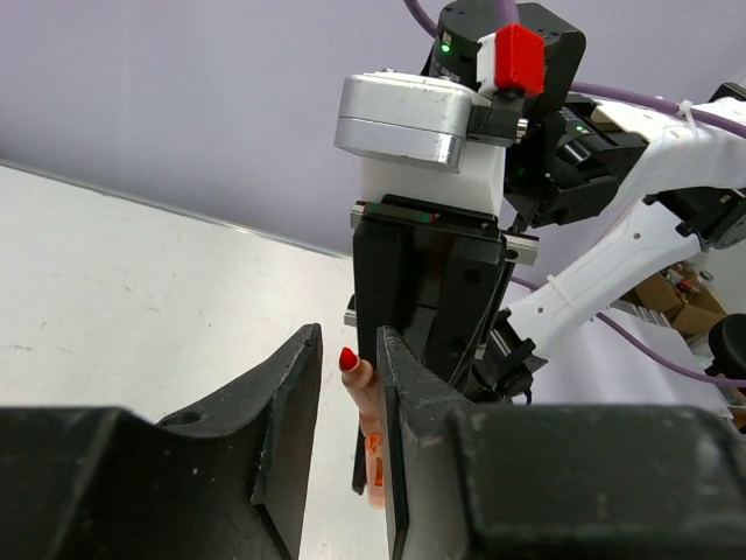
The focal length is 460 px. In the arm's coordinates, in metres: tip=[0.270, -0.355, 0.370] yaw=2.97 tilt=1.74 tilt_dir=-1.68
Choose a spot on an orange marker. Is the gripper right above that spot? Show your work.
Orange marker: at (358, 373)
Going straight down, the gripper lands: below the picture
Offset right in the picture ≈ 0.007 m
Offset up in the picture ≈ -0.009 m (as if seen from straight overhead; perspective puts the point's pixel above the landing spot)
Picture right, in the arm's axes = (cos(yaw), sin(yaw)) = (cos(2.97), sin(2.97)) = (-0.985, 0.171)
Picture up, in the arm's axes = (-sin(yaw), cos(yaw)) = (-0.171, -0.985)
Move = offset right · picture right + offset up · picture up = 0.007 · (-0.985, 0.171) + (-0.009) · (-0.171, -0.985) = (-0.005, 0.010) m
New position = tip + move = (0.270, -0.355) + (-0.005, 0.010) = (0.265, -0.345) m
Length of the move = √((-0.005)² + 0.010²) = 0.011 m
Lined up (within 0.02 m)? 0.011 < 0.02, so yes
